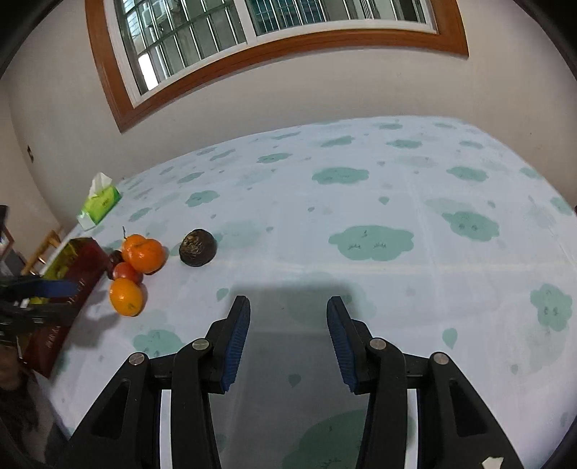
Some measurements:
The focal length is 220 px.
Prompt: The point at (287,240) and the point at (324,278): distance in inches? Use a full sentence.
Response: The point at (287,240) and the point at (324,278) are 2.2 in apart.

Prompt: What's the spatial distance between the point at (241,221) and the point at (304,68) in inches? Use a full sentence.
Response: The point at (241,221) and the point at (304,68) sit about 24.9 in from each other.

Prompt: Tell me which of the point at (304,68) and the point at (287,240) sits nearer to the lens. Use a full sentence.
Response: Comparing the point at (304,68) with the point at (287,240), the nearer to the camera is the point at (287,240).

Prompt: Now determine: the point at (241,221) or the point at (401,202), which is farther from the camera? Use a full sentence.
Response: Of the point at (241,221) and the point at (401,202), the one farther from the camera is the point at (241,221).

Prompt: For the log: distance between the point at (456,194) and the point at (278,307) in inches? Use a full sentence.
Response: The straight-line distance between the point at (456,194) and the point at (278,307) is 8.8 in.

Prompt: Do you think the point at (456,194) or the point at (324,278) is closer to the camera? Use a full sentence.
Response: Of the two, the point at (456,194) and the point at (324,278), the one nearest the camera is the point at (324,278).

Prompt: Range to the point at (278,307) in inches? Use a full sentence.
Response: The point at (278,307) is at a depth of 6.0 in.

